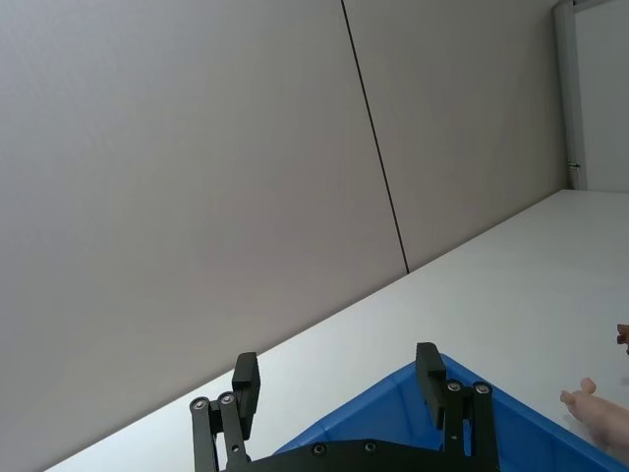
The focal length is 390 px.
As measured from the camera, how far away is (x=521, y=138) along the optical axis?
28.40 inches

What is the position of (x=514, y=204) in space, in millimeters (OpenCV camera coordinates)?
(384, -51, 746)

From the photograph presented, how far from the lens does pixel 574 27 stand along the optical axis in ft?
2.182

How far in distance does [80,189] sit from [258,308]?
0.267 metres

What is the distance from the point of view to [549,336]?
42.3cm

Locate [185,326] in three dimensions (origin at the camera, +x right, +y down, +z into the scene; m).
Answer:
(-0.169, 0.125, 0.499)

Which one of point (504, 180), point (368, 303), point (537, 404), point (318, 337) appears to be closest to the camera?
point (537, 404)

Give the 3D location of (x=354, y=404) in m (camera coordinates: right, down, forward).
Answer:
(0.031, 0.141, 0.312)

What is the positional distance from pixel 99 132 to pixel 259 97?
19.5 centimetres

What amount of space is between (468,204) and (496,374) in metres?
0.368

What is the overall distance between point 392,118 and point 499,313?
320mm

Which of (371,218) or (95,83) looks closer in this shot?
(95,83)

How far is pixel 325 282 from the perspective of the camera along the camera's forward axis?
59.0 centimetres

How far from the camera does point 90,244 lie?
0.437m

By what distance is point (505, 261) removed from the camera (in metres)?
0.601

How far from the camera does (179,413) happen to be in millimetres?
467

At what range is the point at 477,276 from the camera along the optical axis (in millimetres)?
583

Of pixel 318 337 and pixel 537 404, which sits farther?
pixel 318 337

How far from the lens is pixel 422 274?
636 millimetres

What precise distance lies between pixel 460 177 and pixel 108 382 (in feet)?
2.005

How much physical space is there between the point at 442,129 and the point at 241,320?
442mm

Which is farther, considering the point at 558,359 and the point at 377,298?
the point at 377,298

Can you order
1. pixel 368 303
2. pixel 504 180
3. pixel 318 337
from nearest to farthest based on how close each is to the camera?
pixel 318 337 < pixel 368 303 < pixel 504 180
